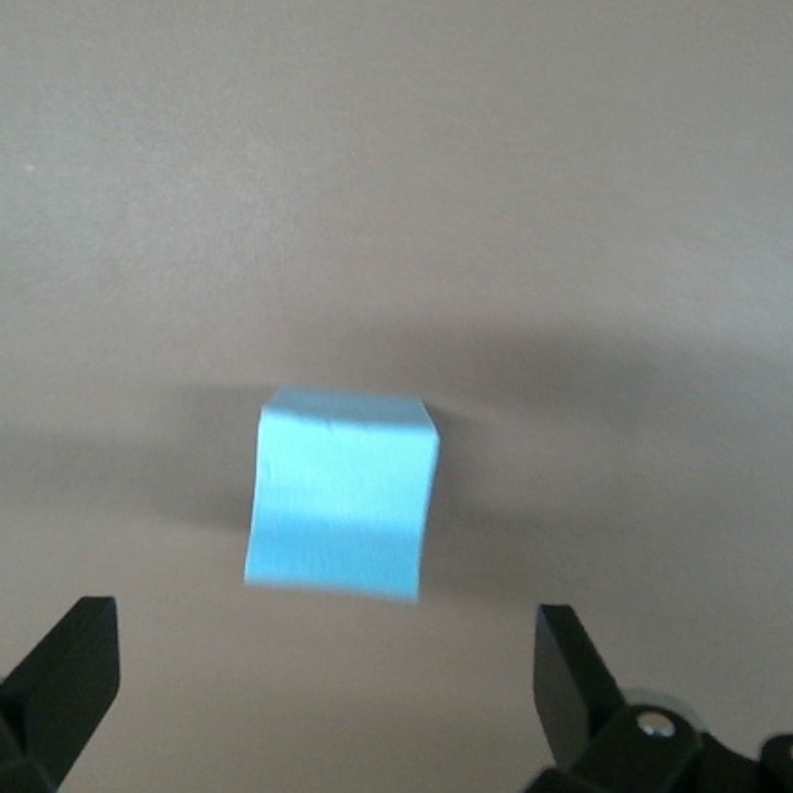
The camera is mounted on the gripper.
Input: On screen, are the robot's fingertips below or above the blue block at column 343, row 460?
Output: below
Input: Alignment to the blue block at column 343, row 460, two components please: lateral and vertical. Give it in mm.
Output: right: 1 and up: 30
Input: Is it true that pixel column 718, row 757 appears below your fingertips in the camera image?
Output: yes
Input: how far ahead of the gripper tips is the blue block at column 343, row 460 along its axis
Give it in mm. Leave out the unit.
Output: 69
